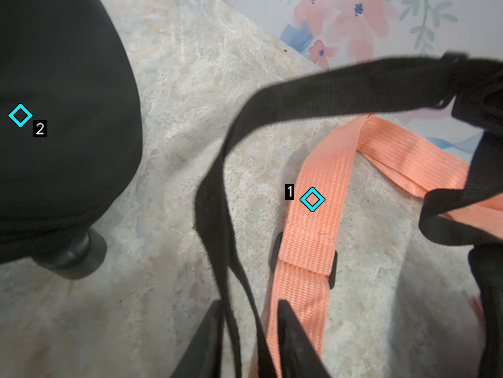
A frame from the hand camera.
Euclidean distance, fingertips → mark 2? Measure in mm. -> 156 millimeters.
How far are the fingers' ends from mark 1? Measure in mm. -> Roughly 98 millimeters.
